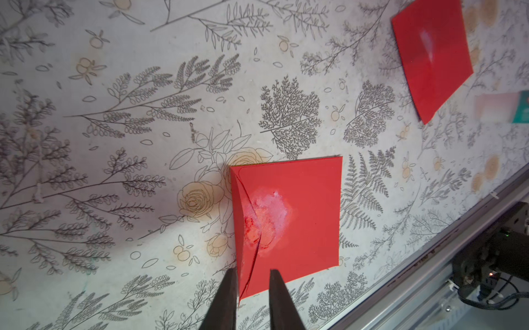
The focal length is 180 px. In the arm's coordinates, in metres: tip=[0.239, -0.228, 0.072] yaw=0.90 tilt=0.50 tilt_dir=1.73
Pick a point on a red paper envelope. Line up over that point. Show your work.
Red paper envelope: pixel (285, 195)
Spot straight below the gripper: (233, 230)
Offset right in the image ≈ 0.045 m
Offset up in the image ≈ 0.024 m
Image right, in the arm's axes = (cos(yaw), sin(yaw)) = (cos(0.90), sin(0.90)) = (0.622, 0.783)
Image up, in the arm's axes = (-sin(yaw), cos(yaw)) = (-0.783, 0.622)
Move = offset right * image right + offset up * image up = 0.045 * (0.622, 0.783) + 0.024 * (-0.783, 0.622) = (0.009, 0.050) m
New position = tip + move = (0.239, -0.228) + (0.009, 0.050) = (0.248, -0.178) m
Distance to move = sqrt(0.009^2 + 0.050^2) = 0.051 m
Already lined up (within 0.02 m)? 0.051 >= 0.02, so no
